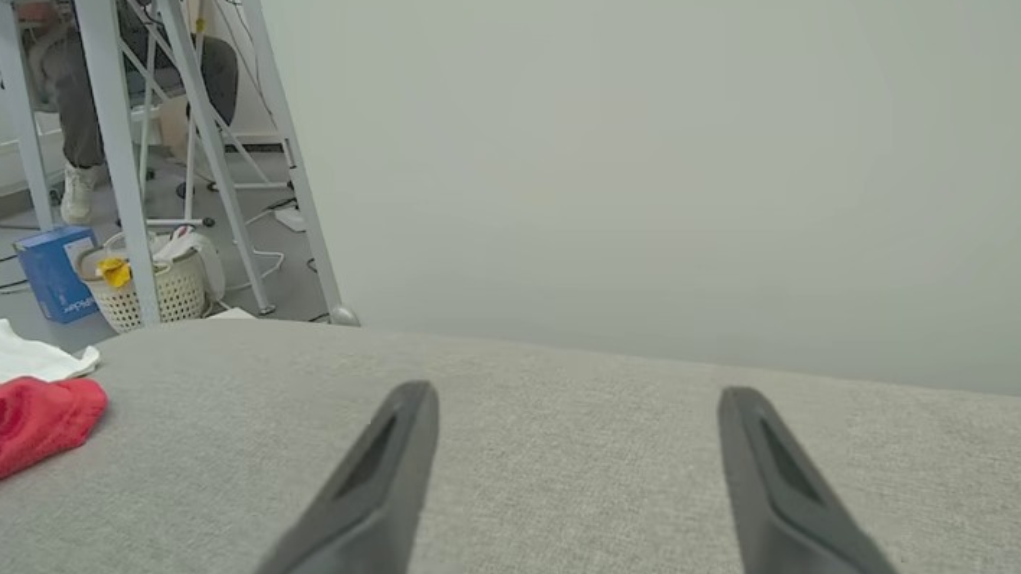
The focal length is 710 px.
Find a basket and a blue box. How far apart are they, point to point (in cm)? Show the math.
Basket: pixel (180, 280), depth ≈ 141.7 cm
Blue box: pixel (52, 251), depth ≈ 149.5 cm
Gap in the image plane ≈ 32.7 cm
Depth gap = 149.5 - 141.7 = 7.8 cm
Straight-line distance = √(gap in the image plane² + depth gap²) = √(32.7² + 7.8²) = 33.6 cm
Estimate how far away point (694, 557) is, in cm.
27.3
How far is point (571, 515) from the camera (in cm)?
30.2
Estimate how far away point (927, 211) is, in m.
0.507
